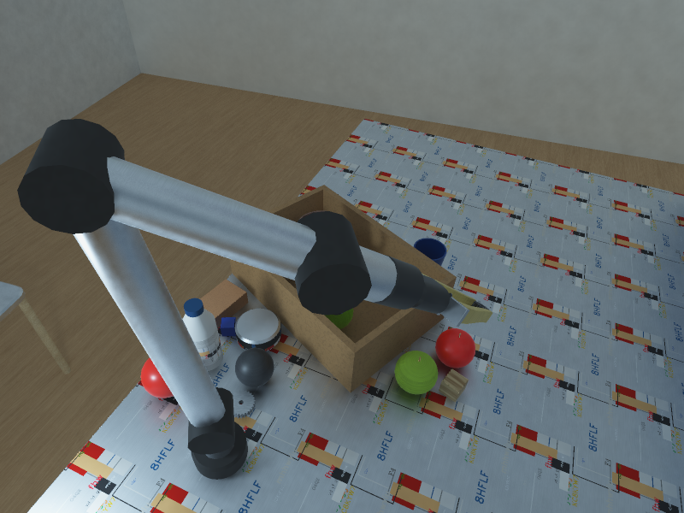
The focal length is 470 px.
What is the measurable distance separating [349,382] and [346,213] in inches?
15.05

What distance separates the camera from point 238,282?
99.6 cm

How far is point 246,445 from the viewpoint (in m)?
0.718

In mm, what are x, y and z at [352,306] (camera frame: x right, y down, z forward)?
(9, 44, 408)

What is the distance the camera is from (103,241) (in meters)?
0.385

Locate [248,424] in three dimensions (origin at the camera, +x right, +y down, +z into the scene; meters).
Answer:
(-0.154, 0.276, 0.767)

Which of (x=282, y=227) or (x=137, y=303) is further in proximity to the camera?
(x=137, y=303)

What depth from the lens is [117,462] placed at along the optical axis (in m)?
0.715

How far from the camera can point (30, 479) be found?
1.542 metres

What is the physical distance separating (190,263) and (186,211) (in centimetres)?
203.6

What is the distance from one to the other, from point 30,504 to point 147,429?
1123mm

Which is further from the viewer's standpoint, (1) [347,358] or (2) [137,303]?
(1) [347,358]

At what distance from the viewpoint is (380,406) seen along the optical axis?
31.52 inches

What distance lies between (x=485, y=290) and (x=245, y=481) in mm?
611

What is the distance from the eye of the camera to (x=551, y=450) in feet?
2.485

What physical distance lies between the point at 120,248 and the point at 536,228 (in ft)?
3.382

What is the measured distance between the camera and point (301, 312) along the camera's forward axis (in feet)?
2.700

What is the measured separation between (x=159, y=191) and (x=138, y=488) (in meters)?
0.537

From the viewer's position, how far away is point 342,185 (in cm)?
127.1

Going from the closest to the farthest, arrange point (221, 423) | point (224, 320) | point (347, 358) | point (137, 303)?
point (137, 303) → point (221, 423) → point (347, 358) → point (224, 320)

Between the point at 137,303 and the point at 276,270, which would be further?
the point at 137,303

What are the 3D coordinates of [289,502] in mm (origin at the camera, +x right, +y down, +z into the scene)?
(-77, 360, 684)

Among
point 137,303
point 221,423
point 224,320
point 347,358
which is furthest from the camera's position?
point 224,320
